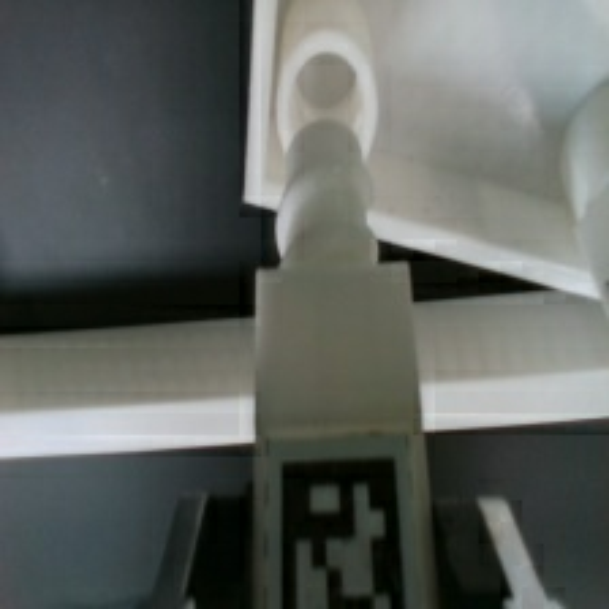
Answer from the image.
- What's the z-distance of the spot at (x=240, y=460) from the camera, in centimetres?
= 27.1
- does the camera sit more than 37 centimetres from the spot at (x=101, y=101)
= no
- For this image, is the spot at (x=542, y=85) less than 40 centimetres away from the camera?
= yes
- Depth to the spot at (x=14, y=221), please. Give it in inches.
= 7.8
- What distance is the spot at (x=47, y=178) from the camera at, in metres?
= 0.187
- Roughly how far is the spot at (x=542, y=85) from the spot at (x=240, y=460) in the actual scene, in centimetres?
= 19.9
